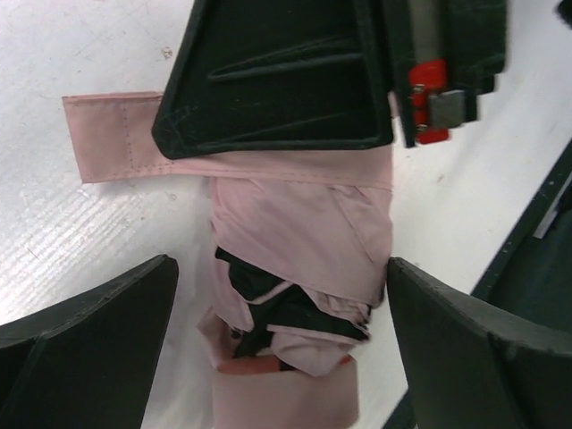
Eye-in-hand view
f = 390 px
Question: I need to know whether the pink strap @ (111,118) is less than 10 centimeters from the hand's fingertips.
Answer: yes

